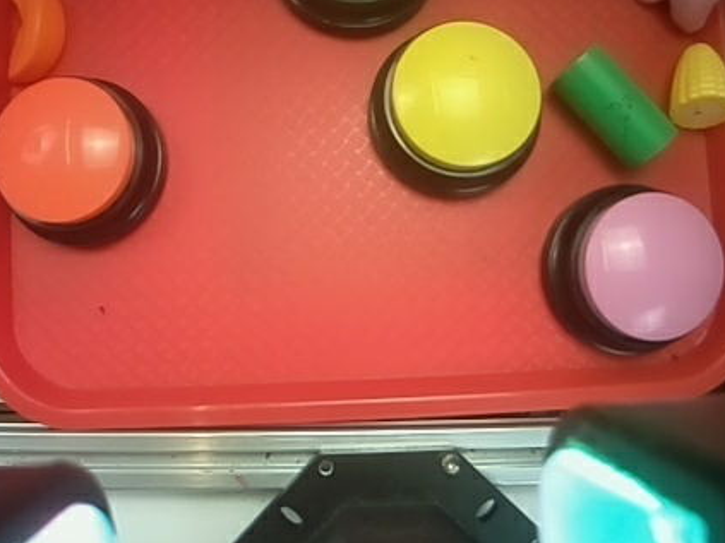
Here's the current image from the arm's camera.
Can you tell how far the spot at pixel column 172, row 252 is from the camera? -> 293mm
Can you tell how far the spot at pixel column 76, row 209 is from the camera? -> 266mm
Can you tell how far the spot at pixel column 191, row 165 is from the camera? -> 297mm
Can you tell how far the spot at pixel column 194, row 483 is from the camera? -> 283mm
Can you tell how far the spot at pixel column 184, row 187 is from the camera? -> 296mm
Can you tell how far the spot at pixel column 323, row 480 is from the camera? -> 277mm
